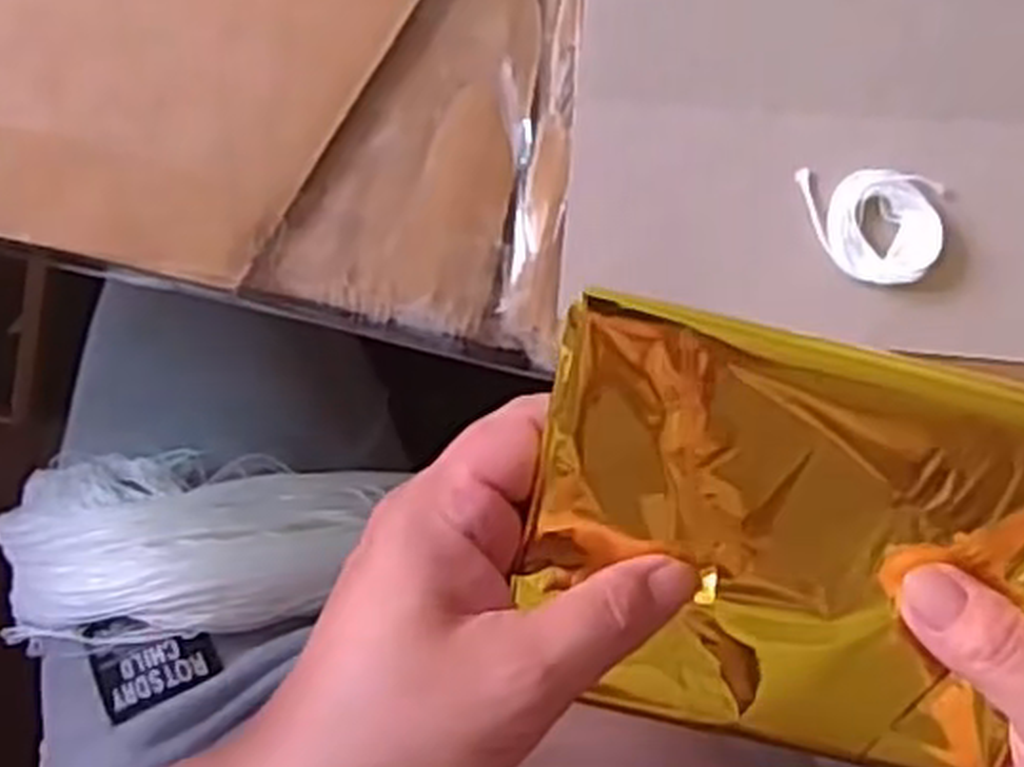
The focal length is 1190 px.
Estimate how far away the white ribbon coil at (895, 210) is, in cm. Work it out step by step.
Opposite edges: (799, 191), (948, 191)
True span ≈ 4.1 cm
Apparent span = 948 - 799 = 149 px
Distance from the camera = focal length × true span / apparent span = 1190 × 4.1 / 149 = 32.7 cm
